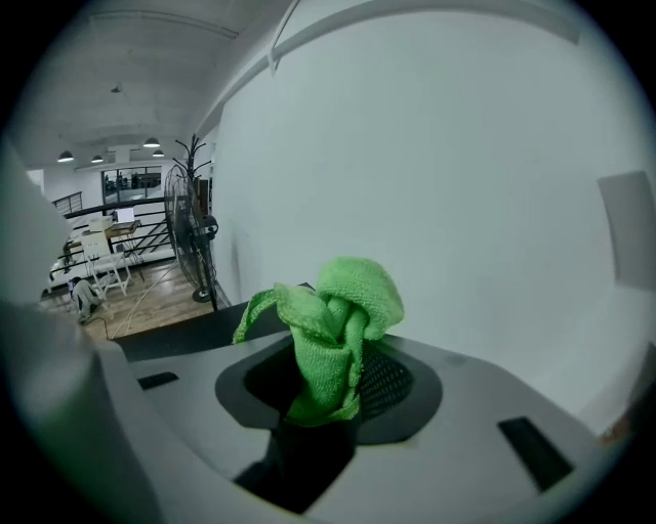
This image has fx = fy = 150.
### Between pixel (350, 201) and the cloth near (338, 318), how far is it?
The distance is about 15.2 inches.

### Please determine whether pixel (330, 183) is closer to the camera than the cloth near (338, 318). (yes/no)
No

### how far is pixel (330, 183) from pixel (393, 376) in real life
approx 18.7 inches

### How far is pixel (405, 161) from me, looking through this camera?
Around 12.0 inches.

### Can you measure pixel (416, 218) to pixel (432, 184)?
Just about 3.2 inches.

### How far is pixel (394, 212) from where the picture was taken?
I'd estimate 13.7 inches.

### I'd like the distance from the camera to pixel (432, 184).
11.1 inches or so.

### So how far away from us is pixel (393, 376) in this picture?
Around 2.4 inches.

